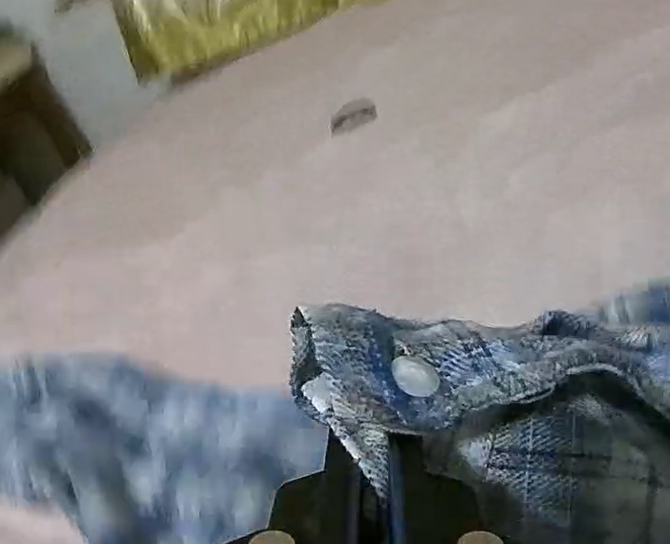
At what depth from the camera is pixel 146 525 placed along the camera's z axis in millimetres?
298

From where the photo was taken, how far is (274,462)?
11.73 inches

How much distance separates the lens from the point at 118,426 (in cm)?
38.2

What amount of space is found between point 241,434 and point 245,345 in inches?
3.51

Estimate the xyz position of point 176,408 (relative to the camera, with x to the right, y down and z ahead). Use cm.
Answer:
(-10.6, 9.0, 37.4)

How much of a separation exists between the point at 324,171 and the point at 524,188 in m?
0.213

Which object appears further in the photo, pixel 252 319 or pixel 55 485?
pixel 252 319

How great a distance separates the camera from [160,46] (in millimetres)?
1116

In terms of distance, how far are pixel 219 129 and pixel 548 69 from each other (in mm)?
456

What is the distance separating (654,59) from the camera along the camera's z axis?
48.6 cm

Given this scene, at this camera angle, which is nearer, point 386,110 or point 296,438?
point 296,438

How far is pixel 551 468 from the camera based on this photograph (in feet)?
0.334

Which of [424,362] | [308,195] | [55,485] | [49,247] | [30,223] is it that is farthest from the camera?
[30,223]

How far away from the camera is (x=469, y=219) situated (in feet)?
1.354

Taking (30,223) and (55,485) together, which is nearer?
(55,485)

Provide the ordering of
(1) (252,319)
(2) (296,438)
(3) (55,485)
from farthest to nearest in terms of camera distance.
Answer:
1. (1) (252,319)
2. (3) (55,485)
3. (2) (296,438)

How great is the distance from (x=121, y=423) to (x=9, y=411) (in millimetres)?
148

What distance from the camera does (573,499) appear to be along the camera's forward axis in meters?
0.100

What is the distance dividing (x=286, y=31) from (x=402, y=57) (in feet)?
1.519

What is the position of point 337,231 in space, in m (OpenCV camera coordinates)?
(0.002, -0.032, 0.471)

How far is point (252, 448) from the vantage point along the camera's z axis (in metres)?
0.314

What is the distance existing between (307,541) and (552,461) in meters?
0.051

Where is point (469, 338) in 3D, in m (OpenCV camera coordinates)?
(0.026, 0.013, 0.113)
